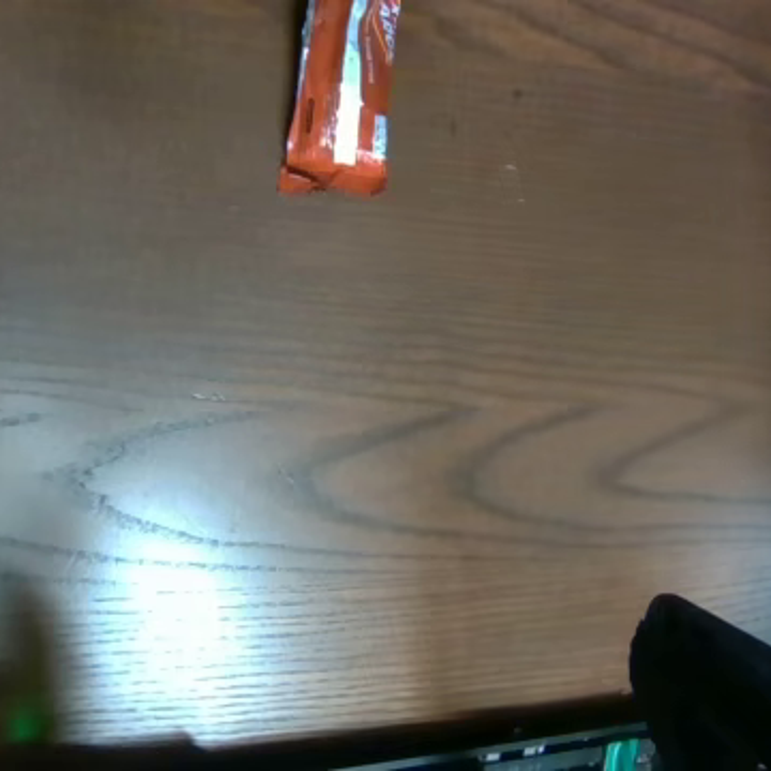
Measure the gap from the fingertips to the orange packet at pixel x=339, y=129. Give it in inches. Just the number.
10.2

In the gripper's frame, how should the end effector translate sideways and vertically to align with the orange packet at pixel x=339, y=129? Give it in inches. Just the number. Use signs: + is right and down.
[0.7, -1.6]

